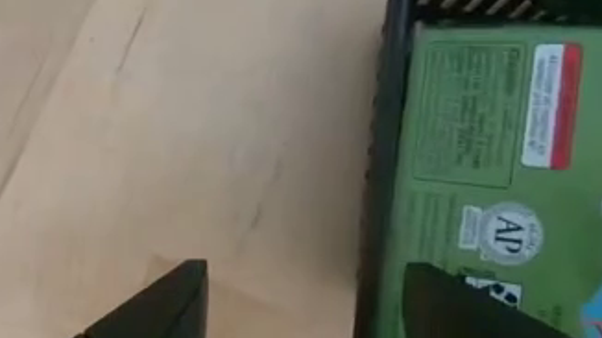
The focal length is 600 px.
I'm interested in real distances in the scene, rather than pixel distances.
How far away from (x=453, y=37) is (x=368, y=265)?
5.0cm

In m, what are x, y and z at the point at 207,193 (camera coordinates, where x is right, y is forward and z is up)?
(-0.027, 0.171, -0.007)

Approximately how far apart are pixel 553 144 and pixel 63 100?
0.125 m

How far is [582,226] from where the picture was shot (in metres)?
0.114

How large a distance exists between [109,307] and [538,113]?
0.120 meters

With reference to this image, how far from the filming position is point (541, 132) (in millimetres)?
119

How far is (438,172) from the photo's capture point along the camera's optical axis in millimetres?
124

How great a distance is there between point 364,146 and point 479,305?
9.7 cm

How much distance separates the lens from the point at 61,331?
0.162 m

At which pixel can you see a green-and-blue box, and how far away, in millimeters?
[601,196], 114 millimeters

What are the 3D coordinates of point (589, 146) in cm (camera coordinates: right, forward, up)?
(5.4, 11.5, 0.4)

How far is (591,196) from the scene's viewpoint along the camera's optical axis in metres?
0.114

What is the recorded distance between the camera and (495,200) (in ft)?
0.393

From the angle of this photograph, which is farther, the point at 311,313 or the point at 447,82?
the point at 311,313

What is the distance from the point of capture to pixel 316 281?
176mm

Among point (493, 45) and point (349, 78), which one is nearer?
point (493, 45)

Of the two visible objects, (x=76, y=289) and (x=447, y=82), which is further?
(x=76, y=289)

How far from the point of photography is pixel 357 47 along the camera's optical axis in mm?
181
